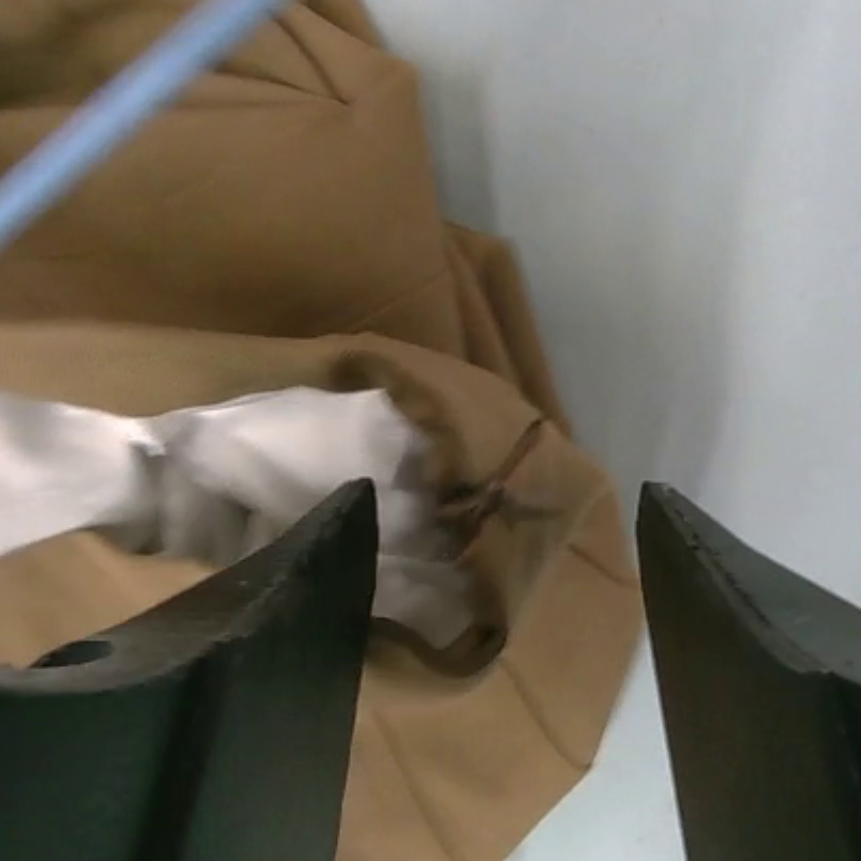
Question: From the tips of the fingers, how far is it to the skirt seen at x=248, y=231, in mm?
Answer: ~90 mm

